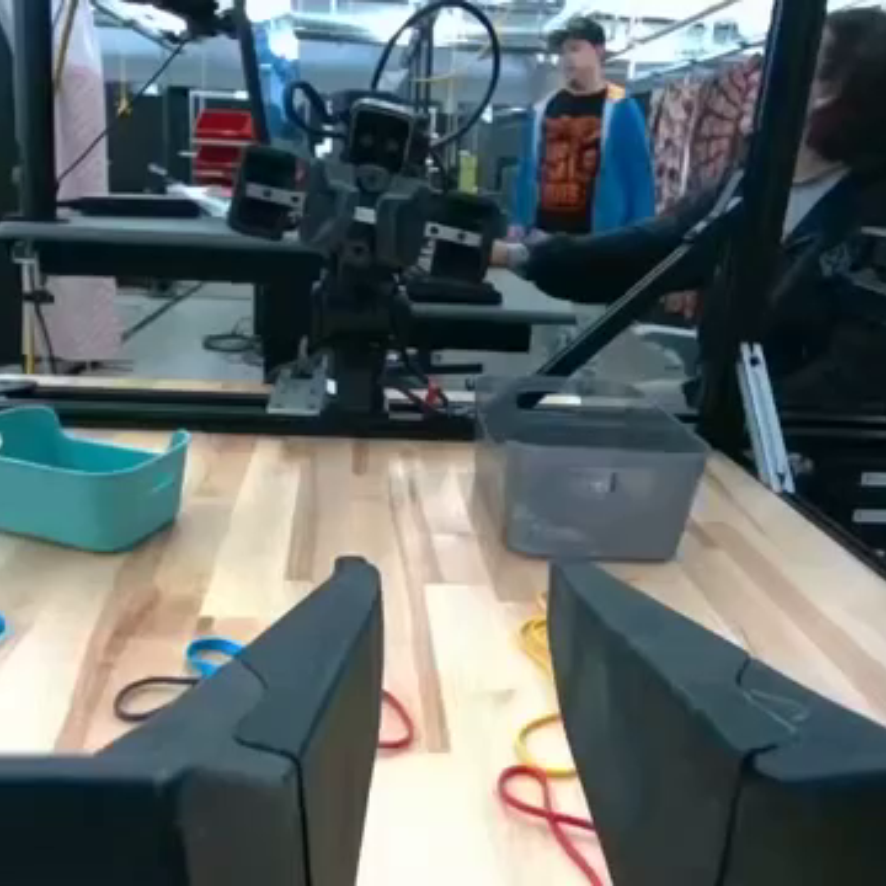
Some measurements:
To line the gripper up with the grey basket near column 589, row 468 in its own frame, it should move 11.3 cm right and 13.1 cm down.
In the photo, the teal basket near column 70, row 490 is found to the left of the gripper.
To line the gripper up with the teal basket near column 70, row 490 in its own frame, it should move 21.2 cm left and 13.5 cm down.
